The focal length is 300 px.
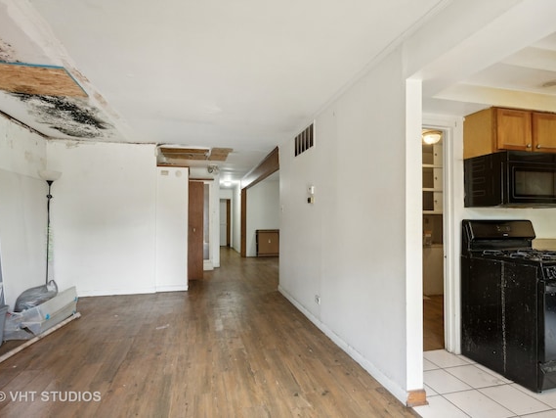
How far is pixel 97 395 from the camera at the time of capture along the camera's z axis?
6.90 ft

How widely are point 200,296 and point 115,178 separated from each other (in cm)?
237

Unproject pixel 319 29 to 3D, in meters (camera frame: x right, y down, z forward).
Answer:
(0.26, -1.16, 1.94)

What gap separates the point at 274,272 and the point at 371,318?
4.53 m

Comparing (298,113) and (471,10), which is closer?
(471,10)

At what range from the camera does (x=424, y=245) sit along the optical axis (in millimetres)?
4751

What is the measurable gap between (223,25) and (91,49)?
1032 mm

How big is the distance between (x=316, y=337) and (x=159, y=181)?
362cm

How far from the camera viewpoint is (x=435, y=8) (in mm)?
1705

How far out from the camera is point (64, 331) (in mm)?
3302

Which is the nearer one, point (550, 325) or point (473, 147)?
point (550, 325)

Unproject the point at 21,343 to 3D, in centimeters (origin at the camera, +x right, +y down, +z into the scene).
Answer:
(-256, 134, 297)

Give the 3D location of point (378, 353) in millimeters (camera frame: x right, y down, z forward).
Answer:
(775, 1115, 2320)

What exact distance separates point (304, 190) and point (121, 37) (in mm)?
2567

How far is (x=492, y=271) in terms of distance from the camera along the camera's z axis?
98.6 inches

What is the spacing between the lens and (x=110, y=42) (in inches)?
81.2

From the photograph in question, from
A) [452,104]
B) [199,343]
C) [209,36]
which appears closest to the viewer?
[209,36]

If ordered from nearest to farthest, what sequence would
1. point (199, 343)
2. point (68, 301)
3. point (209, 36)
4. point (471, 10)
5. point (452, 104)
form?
point (471, 10), point (209, 36), point (452, 104), point (199, 343), point (68, 301)

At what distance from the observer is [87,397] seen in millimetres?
2084

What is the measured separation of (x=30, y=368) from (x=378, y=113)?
3535mm

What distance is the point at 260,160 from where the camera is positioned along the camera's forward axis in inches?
251

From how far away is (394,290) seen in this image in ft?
6.97

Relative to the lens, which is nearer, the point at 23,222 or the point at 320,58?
the point at 320,58
